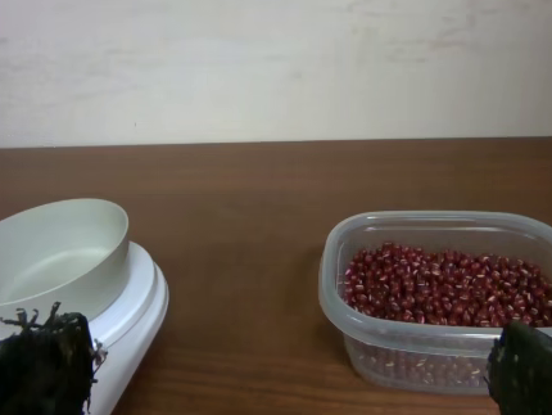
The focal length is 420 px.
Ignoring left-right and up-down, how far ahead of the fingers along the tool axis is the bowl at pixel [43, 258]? 208 millimetres
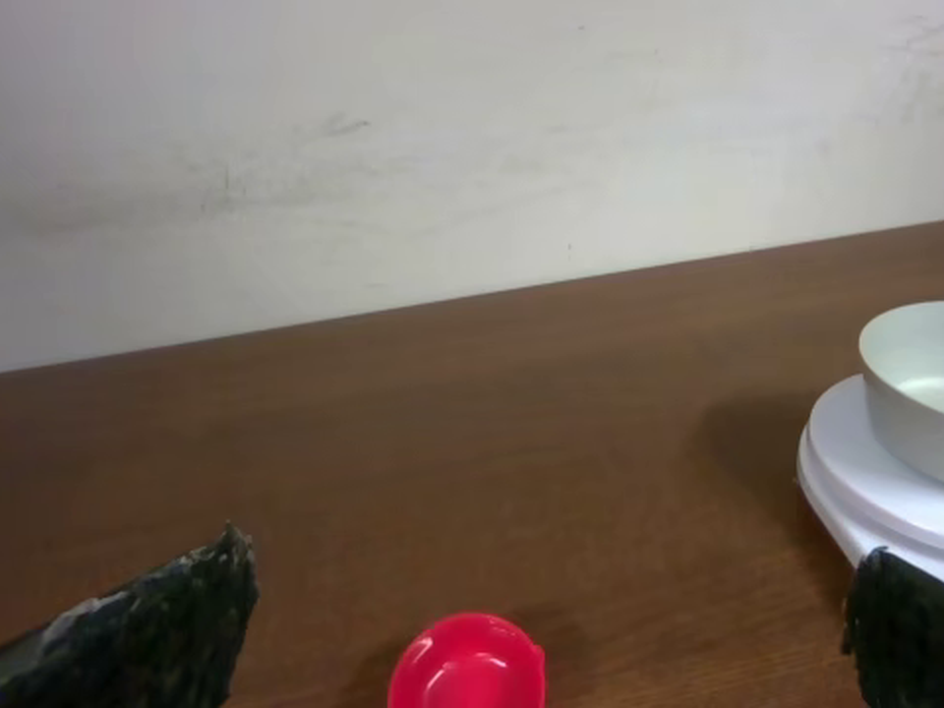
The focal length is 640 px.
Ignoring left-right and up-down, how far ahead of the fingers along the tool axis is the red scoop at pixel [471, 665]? 106 millimetres
